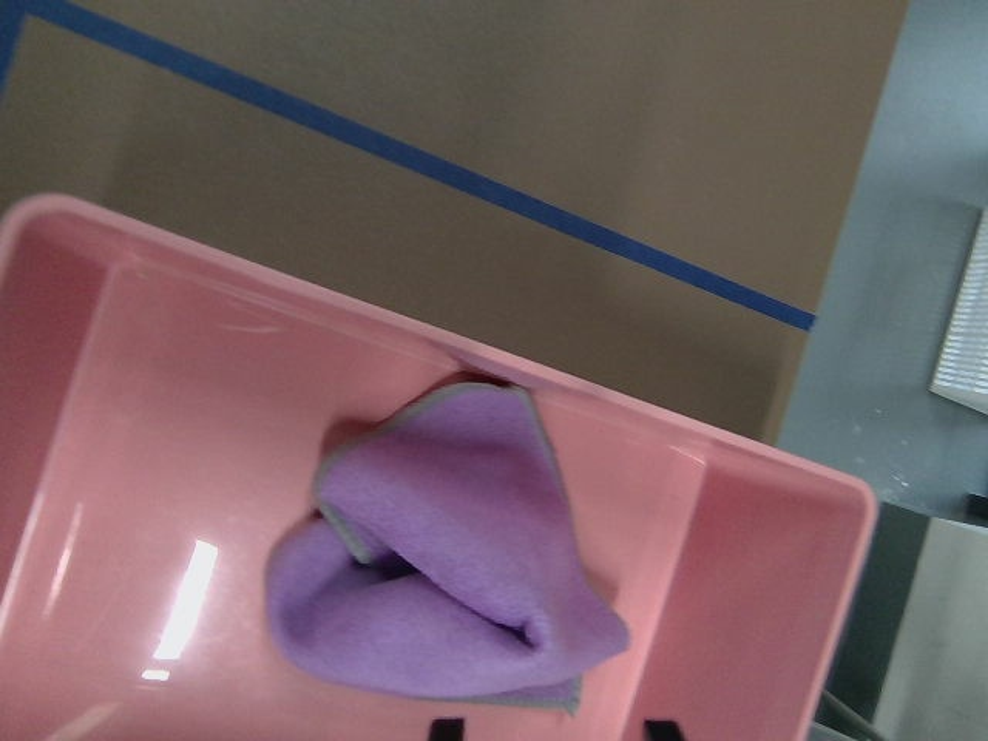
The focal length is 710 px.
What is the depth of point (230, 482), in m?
0.309
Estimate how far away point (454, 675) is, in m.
0.291
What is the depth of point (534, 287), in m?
0.348
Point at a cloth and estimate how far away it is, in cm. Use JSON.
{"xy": [437, 582], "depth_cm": 29.1}
